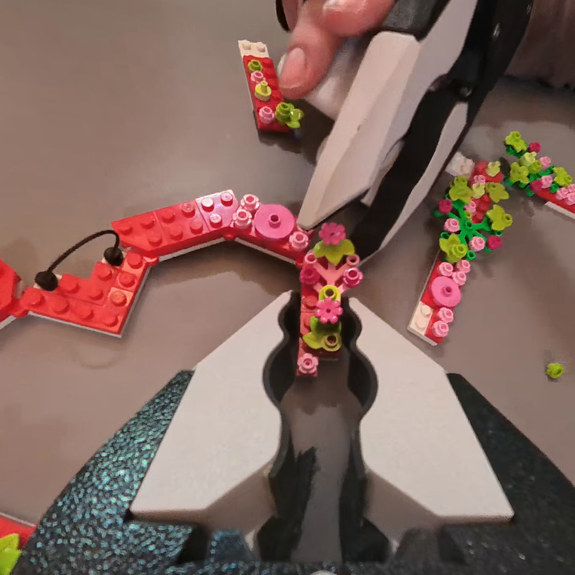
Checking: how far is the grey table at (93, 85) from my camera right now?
19.4 centimetres
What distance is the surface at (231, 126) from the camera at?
20.4 centimetres
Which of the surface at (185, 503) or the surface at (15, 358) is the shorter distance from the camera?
the surface at (185, 503)
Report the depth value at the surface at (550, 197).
23.3 centimetres
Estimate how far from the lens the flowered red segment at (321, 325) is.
13.6 centimetres
